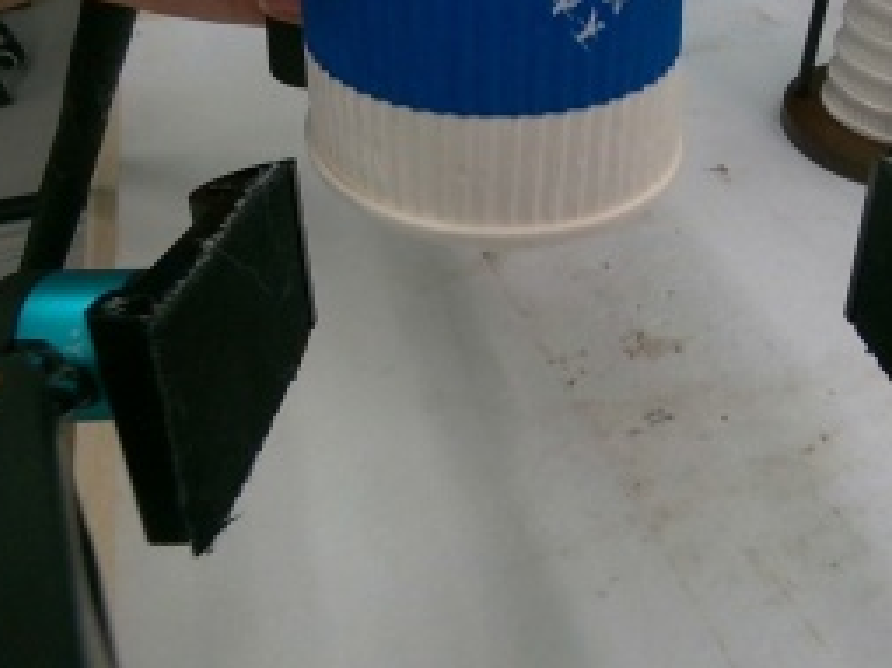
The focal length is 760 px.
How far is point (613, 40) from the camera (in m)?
0.117
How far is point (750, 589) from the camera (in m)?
0.200
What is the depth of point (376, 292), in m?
0.291
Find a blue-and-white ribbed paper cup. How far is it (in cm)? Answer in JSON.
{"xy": [491, 26], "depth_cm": 11.1}
